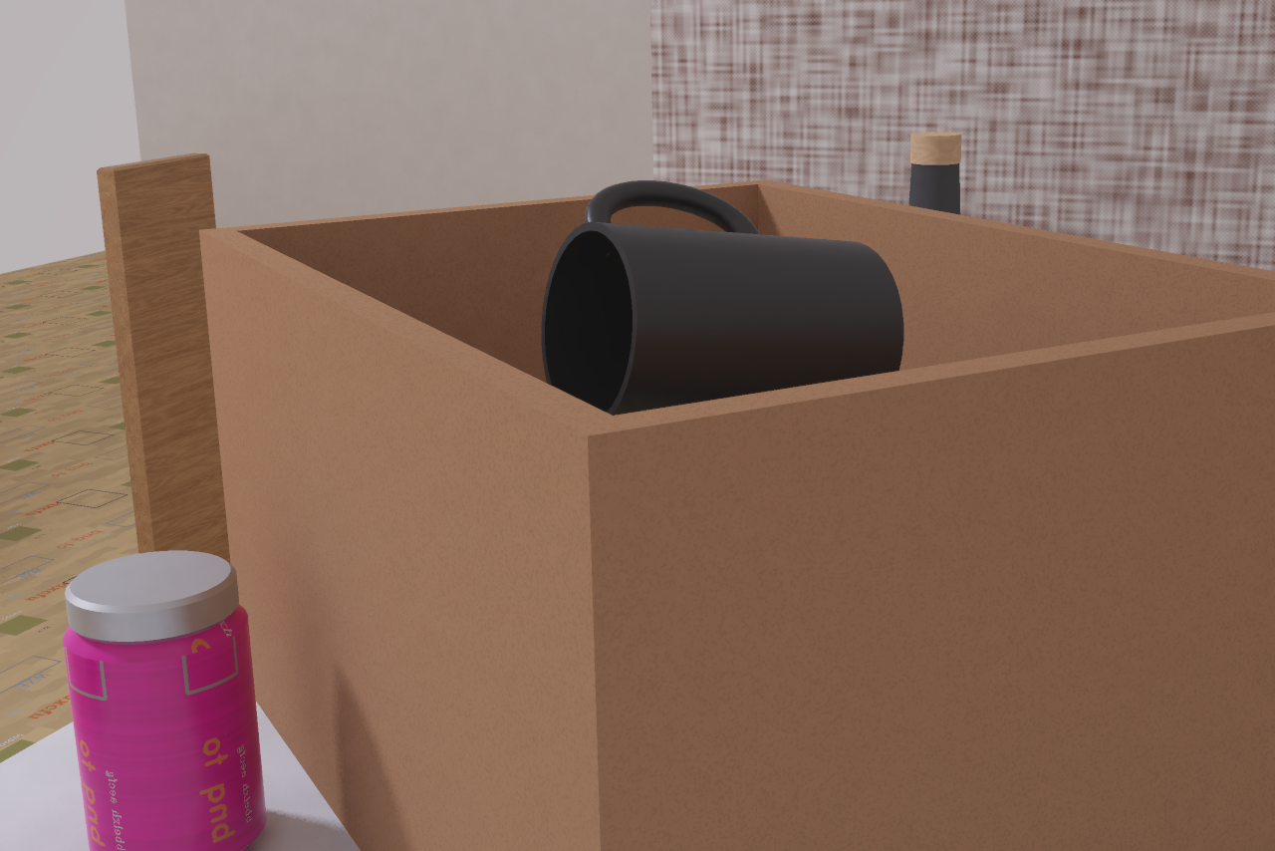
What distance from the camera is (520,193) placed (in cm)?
486.6

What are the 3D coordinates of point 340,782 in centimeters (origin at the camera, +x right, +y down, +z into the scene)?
(-11.8, 14.2, 64.1)

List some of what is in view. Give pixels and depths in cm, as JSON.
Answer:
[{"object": "mug", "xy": [708, 307], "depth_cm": 54.9}]

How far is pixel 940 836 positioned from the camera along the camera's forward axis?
468mm

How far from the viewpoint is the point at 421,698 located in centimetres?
52.9

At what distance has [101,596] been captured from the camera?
589mm

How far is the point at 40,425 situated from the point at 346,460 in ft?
12.270

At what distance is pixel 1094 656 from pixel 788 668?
0.110m

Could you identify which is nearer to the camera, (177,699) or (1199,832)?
(1199,832)

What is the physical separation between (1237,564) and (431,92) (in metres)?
4.681

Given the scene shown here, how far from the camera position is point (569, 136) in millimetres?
4707

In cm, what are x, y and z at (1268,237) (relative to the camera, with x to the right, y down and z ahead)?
(44.1, -13.1, 112.7)

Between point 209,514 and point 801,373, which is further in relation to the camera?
point 209,514

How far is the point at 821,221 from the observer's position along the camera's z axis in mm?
793

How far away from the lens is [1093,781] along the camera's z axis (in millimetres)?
493

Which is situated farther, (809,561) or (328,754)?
(328,754)

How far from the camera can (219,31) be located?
215.97 inches

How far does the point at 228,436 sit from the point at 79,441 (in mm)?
3362
